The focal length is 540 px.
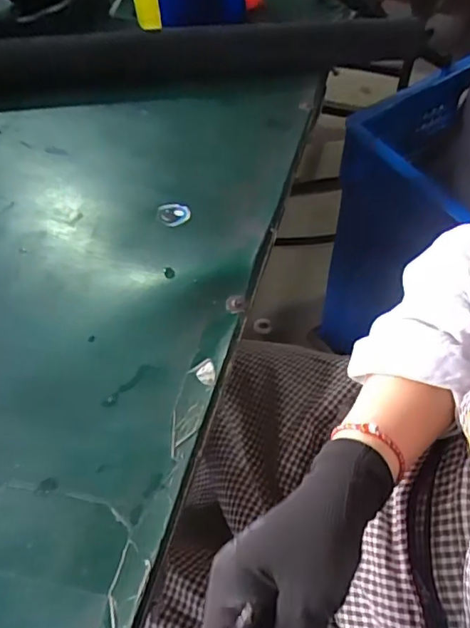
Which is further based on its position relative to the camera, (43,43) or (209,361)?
(43,43)

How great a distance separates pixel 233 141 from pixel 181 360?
296 mm

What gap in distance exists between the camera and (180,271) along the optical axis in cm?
50.5

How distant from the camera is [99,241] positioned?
538mm

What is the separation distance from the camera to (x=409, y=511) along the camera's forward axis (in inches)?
13.46

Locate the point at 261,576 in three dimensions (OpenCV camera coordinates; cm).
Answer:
(1.3, 13.3, 25.8)

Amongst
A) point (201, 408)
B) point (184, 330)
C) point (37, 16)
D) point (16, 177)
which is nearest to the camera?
point (201, 408)

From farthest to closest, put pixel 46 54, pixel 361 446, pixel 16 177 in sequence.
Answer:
pixel 46 54 > pixel 16 177 > pixel 361 446

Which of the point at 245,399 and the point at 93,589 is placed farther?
the point at 245,399

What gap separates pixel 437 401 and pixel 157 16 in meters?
0.59

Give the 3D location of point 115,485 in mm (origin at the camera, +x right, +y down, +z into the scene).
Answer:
(-85, 124, 382)

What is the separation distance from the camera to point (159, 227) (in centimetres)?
54.8

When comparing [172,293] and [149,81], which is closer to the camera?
[172,293]

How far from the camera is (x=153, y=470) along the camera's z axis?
38.8cm

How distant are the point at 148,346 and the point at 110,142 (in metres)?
0.27

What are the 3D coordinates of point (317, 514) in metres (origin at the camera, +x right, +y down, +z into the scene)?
(0.043, 0.105, 0.268)

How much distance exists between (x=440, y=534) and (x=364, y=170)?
0.70m

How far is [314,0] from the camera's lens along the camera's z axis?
2.688ft

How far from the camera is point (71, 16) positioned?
2.492ft

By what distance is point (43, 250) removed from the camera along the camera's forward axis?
526 mm

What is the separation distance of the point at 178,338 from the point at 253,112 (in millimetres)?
317

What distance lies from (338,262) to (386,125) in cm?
28.0

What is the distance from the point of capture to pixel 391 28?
2.213 ft
